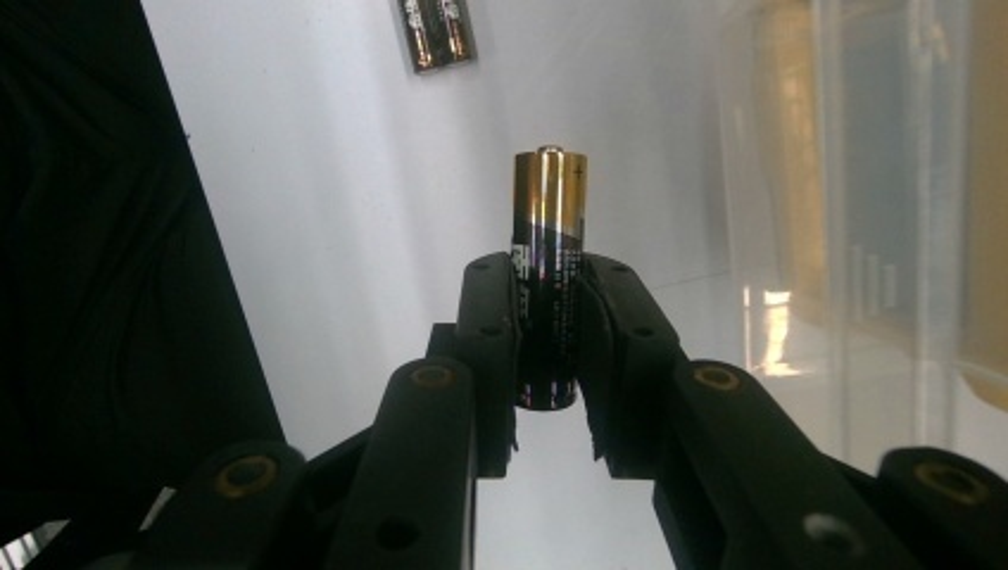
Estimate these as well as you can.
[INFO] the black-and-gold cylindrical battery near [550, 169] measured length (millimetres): 52
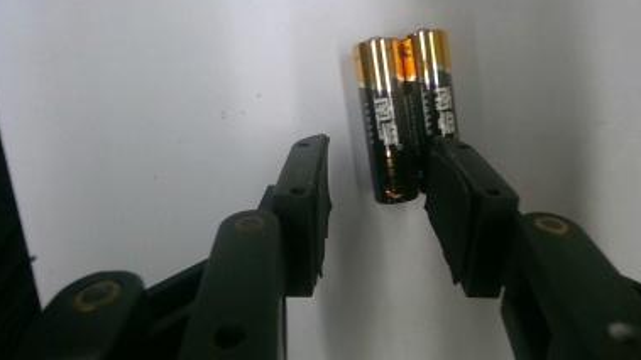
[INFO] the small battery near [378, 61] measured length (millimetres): 48
